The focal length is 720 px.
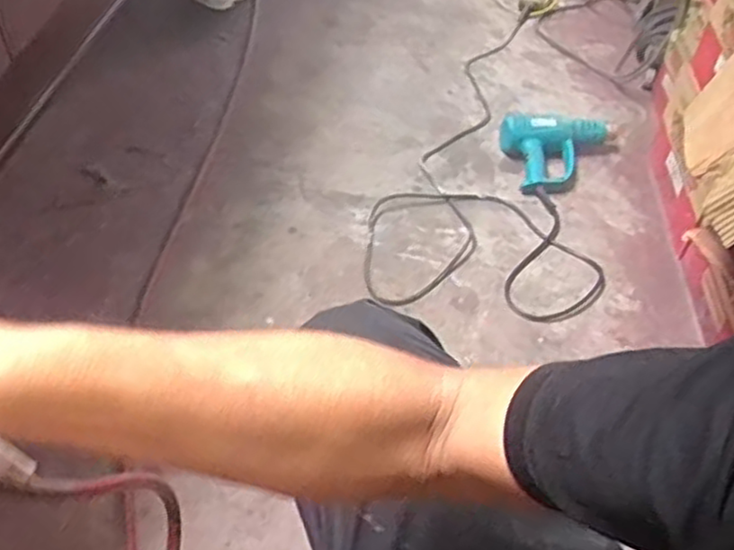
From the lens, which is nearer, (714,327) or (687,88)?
(714,327)

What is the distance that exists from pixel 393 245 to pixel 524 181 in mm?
269

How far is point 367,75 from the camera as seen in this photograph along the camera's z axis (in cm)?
157.1

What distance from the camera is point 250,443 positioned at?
0.34 metres

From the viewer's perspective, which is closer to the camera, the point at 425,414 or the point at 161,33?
the point at 425,414

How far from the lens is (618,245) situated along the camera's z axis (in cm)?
119.6

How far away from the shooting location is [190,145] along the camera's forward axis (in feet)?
4.86

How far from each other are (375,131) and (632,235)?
0.55 metres

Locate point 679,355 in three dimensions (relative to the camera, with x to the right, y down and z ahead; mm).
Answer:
(141, 36, 325)

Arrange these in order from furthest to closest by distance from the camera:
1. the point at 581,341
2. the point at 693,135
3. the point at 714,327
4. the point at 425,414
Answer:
the point at 581,341 → the point at 714,327 → the point at 693,135 → the point at 425,414

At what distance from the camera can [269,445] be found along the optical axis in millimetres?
343

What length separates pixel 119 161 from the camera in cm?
139.9

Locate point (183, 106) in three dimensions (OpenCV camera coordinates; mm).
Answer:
(-380, -351, 1494)

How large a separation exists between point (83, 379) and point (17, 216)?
3.945ft

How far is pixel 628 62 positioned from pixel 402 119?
0.45 m

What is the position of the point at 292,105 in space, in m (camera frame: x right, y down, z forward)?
(-0.163, -0.373, 1.580)

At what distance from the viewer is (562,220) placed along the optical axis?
1.25 metres

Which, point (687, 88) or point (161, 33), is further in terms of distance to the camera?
point (161, 33)

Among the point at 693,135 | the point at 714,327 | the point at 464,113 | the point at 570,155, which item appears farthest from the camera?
the point at 464,113

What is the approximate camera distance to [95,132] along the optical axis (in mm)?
1372

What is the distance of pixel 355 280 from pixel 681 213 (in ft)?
1.78

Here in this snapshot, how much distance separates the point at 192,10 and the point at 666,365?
4.990 ft

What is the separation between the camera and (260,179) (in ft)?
4.52
